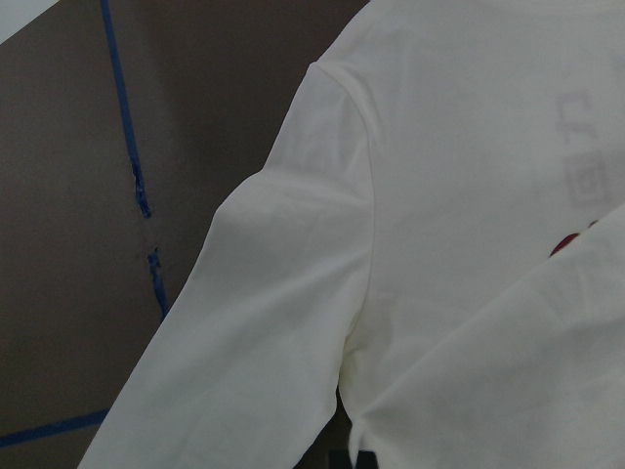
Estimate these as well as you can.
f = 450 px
Point [470, 21] — depth (mm)? Just the number.

284

Where along the depth axis is point [257, 352], counting from the camera (mm)? Just the number.

317

Estimate depth: point [601, 26]. Give it in mm. Just the number.

253

